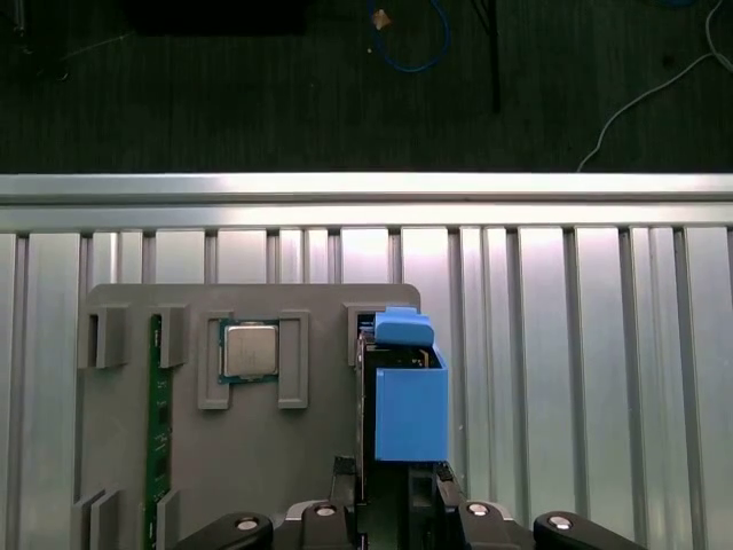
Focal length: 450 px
How far does the green memory stick at <157, 435> lie from the point of view of this shot?
1: 253 millimetres 2: 133 millimetres
-> 1: 253 millimetres
Which of pixel <340, 466> or pixel <590, 345> is the shorter distance from the camera?
1: pixel <590, 345> 2: pixel <340, 466>
-> 2: pixel <340, 466>
How far away from the viewer does pixel <387, 186> sit?
1: 297 millimetres 2: 558 millimetres
-> 1: 297 millimetres
distance the processor chip at <247, 351> and the green memory stick at <157, 435>
1: 35 millimetres 2: 67 millimetres
-> 2: 67 millimetres
I wonder if the processor chip at <247, 351> is further away from the camera than pixel <447, 93>.
1: No 2: Yes
-> 1: No
How far from the camera would you say pixel <695, 378> is?
1: 193 millimetres 2: 472 millimetres 3: 302 millimetres 4: 739 millimetres
-> 3: 302 millimetres
Depth of pixel <197, 195> from the viewer?
1: 156 millimetres 2: 290 millimetres 3: 84 millimetres 4: 45 millimetres
-> 2: 290 millimetres
